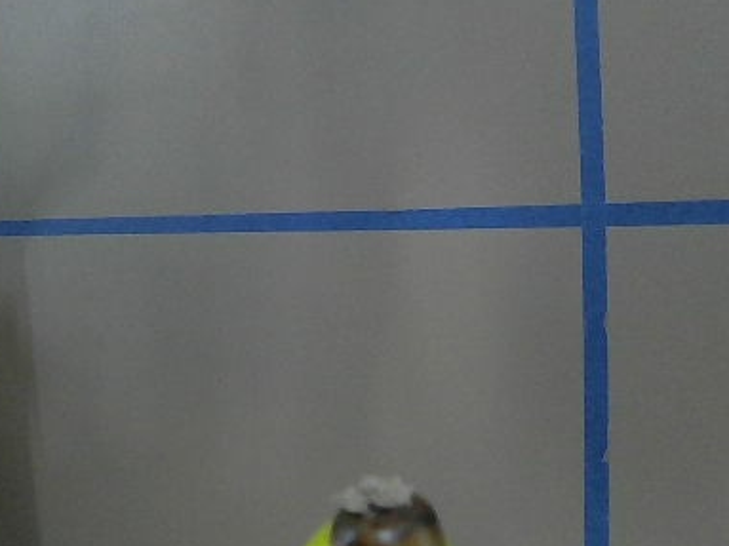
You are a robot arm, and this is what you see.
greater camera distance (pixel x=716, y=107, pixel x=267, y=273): pixel x=267, y=273
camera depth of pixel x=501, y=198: 40.7 cm
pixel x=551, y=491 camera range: 40.0 cm
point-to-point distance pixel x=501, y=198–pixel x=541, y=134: 3.4 cm
